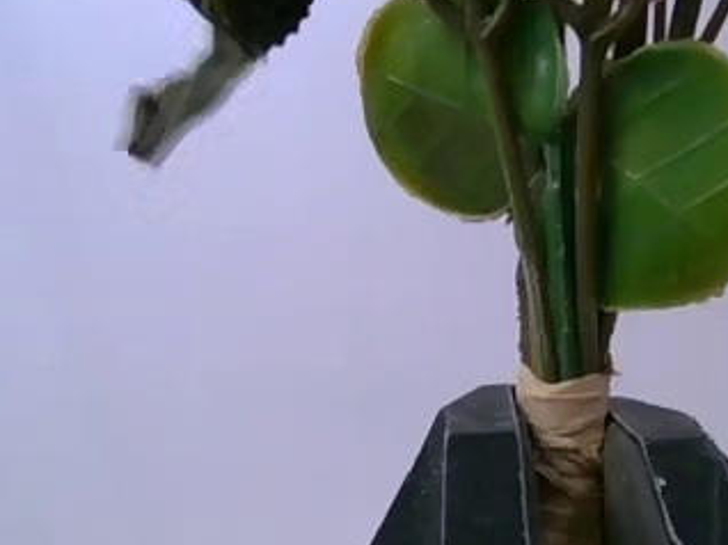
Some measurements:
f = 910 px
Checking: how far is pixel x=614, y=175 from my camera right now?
About 9 cm.
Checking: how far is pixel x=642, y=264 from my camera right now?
About 9 cm.
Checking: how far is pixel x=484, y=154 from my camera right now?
About 9 cm.
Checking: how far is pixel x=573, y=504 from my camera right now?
About 9 cm.
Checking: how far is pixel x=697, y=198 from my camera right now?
About 8 cm.
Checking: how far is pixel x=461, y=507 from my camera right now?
About 7 cm.
